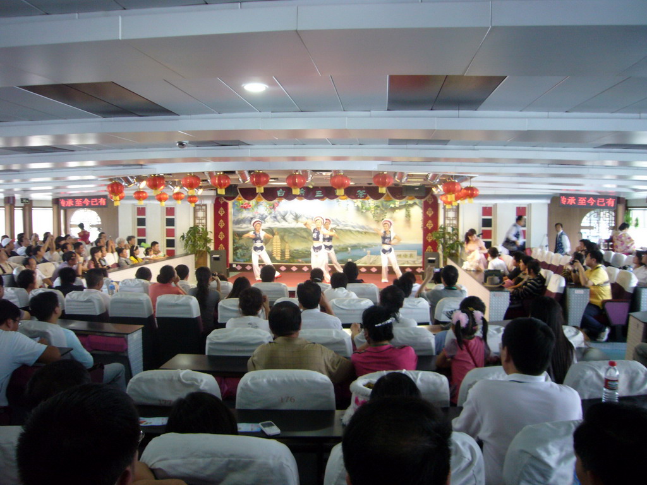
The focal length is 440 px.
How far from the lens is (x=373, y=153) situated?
24.4 ft

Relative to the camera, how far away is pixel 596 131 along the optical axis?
199 inches

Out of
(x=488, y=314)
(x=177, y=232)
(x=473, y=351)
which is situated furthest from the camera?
(x=177, y=232)

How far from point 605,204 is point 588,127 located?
25.7 feet

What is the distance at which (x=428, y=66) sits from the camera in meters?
3.15

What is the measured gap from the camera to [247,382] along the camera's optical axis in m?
2.46

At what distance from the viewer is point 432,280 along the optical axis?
1366 cm

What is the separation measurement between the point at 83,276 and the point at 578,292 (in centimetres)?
915

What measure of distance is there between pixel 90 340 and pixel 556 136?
5.67 m

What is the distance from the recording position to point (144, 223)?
1736cm

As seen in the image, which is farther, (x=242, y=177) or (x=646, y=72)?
(x=242, y=177)

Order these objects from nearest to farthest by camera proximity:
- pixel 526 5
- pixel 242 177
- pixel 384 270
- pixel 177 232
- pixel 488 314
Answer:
pixel 526 5 < pixel 488 314 < pixel 242 177 < pixel 384 270 < pixel 177 232

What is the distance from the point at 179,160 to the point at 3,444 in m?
6.65

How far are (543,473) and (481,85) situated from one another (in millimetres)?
3435

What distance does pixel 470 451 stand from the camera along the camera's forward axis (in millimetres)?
1680

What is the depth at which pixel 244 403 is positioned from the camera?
2496 millimetres

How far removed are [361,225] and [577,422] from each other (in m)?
14.0

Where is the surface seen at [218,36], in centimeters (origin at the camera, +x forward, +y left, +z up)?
(266, 63, 123)

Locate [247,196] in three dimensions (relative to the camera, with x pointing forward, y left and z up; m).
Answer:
(13.69, 2.33, 1.43)

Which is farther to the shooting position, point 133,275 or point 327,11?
point 133,275

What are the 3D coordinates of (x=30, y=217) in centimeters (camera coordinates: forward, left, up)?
(1705, 1124, 96)

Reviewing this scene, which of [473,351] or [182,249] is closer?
[473,351]

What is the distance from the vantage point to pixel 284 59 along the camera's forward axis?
301 centimetres
